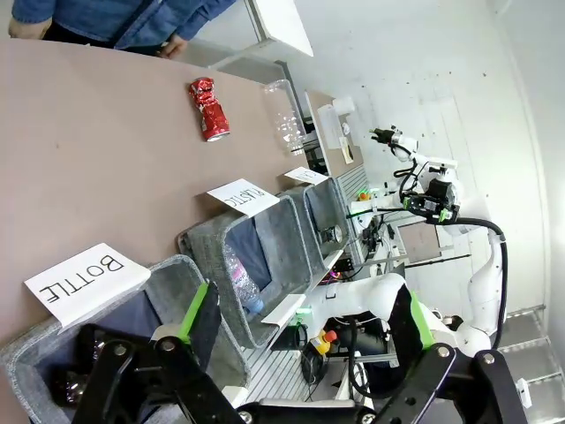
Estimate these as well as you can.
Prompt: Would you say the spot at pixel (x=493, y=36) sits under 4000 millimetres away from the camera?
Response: Yes

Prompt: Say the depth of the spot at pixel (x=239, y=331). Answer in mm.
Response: Around 498 millimetres

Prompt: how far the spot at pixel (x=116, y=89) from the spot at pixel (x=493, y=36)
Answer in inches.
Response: Around 143.9 inches

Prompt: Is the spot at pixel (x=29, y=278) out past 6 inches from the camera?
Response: Yes

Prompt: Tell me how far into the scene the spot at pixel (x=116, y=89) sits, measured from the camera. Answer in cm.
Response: Around 45.3 centimetres

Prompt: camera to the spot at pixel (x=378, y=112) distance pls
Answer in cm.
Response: Around 325.7 centimetres

